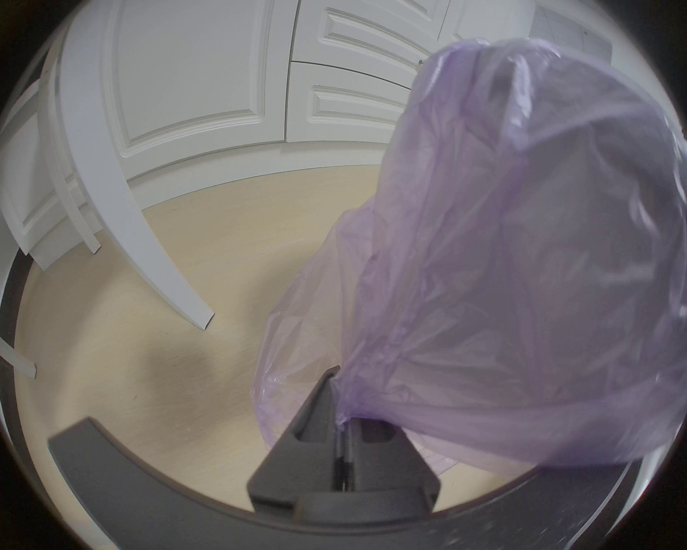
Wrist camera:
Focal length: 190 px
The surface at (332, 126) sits 15.3 inches from the camera.
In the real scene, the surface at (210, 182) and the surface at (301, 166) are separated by 9.2 inches, point to point.
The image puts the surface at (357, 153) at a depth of 19.7 inches.
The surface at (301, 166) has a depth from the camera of 17.7 inches.
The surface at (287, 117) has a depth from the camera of 12.7 inches.
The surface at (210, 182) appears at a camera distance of 13.7 inches.
